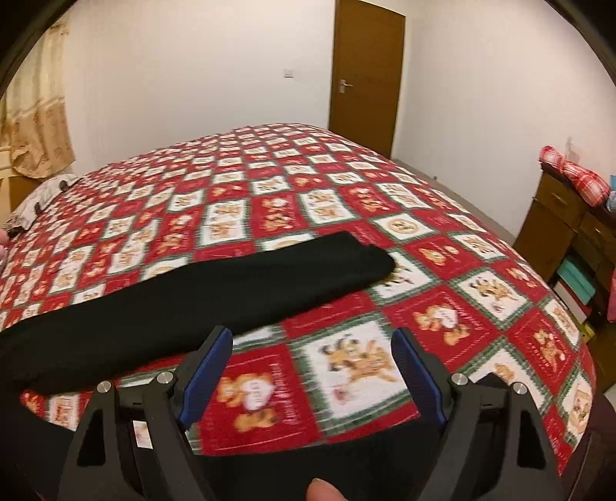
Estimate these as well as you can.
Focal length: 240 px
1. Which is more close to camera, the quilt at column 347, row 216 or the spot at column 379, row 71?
The nearer one is the quilt at column 347, row 216.
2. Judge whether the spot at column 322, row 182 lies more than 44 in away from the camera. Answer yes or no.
No.
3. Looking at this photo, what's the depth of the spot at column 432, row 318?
8.2 in or so.
